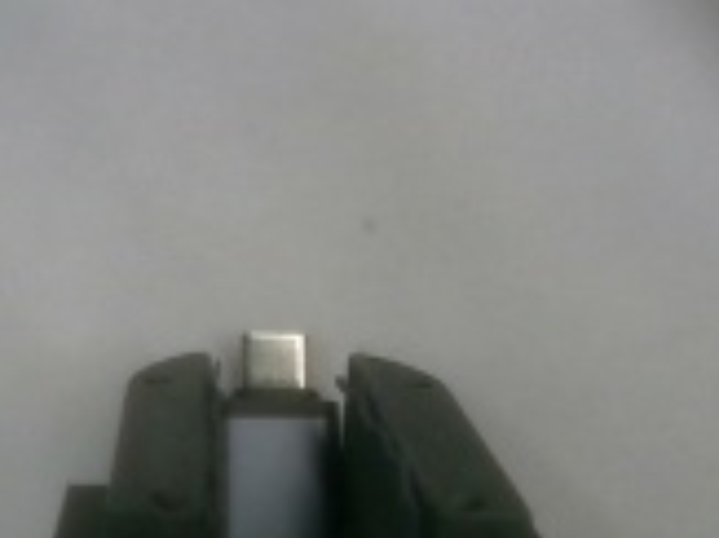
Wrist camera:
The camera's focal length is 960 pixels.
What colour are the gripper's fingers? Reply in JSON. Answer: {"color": "dark grey"}
Which is farther away in this picture, the point at <240, 531> or the point at <469, 165>? Answer: point at <469, 165>
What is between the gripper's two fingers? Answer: A small metal-tipped connector
I'd like the distance from the camera to the small white adapter near <266, 487>. [millimetres] Digits only. Answer: 88
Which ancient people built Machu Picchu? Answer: The Inca built Machu Picchu in the 15th century.
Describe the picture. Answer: A dark gripper holds a small connector with a shiny metal tip above a plain, pale grey surface.
